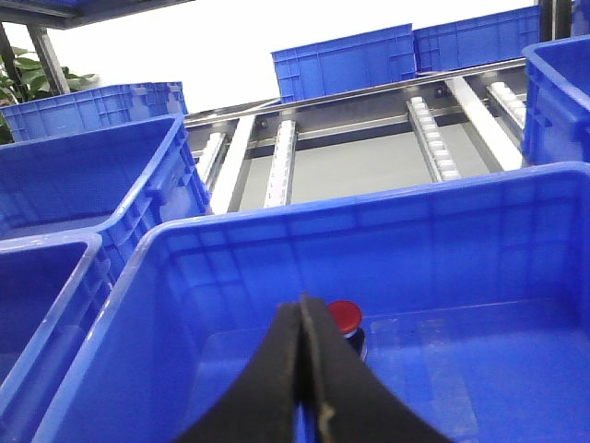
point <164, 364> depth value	44 centimetres
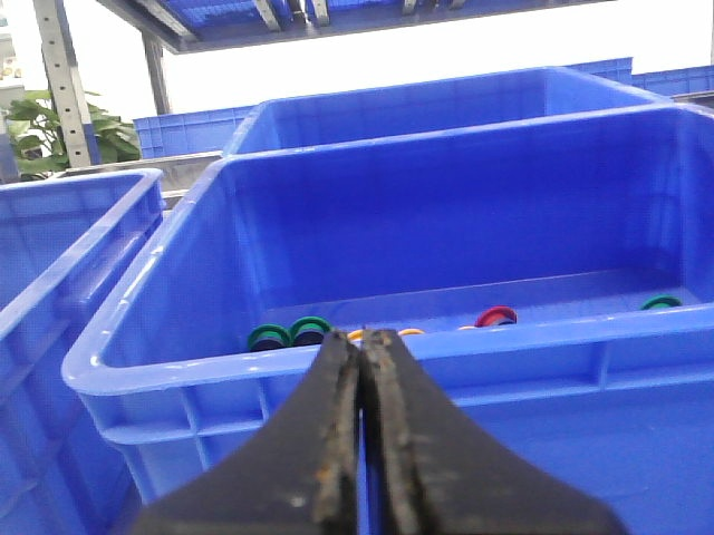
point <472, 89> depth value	80 centimetres
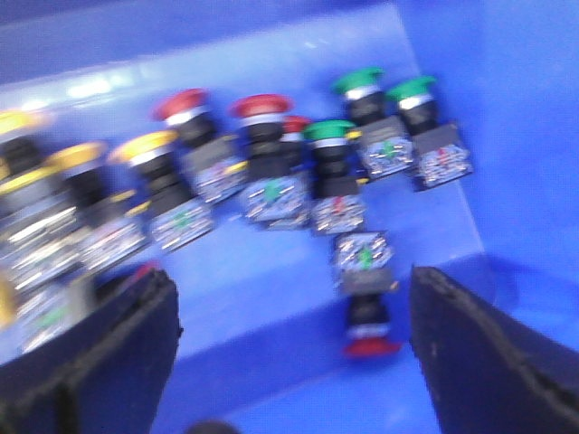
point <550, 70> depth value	23 centimetres
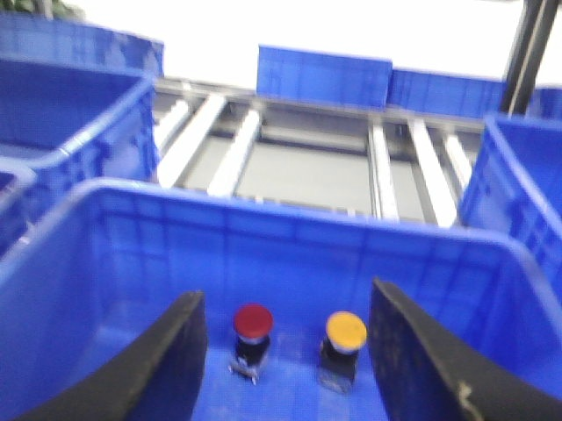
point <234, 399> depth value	43 centimetres
